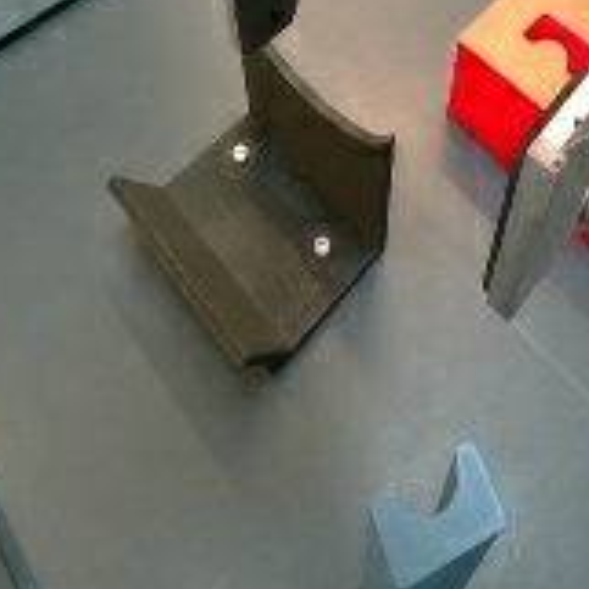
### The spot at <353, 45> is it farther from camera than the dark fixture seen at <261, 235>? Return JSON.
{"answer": true}

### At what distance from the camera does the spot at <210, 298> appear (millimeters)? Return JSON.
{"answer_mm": 298}

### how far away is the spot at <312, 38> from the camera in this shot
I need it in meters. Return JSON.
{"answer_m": 0.418}

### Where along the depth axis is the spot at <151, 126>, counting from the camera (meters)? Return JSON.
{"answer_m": 0.391}

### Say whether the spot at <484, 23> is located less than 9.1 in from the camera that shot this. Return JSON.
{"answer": false}

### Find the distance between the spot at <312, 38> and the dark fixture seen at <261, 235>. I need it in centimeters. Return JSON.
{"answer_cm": 14.4}

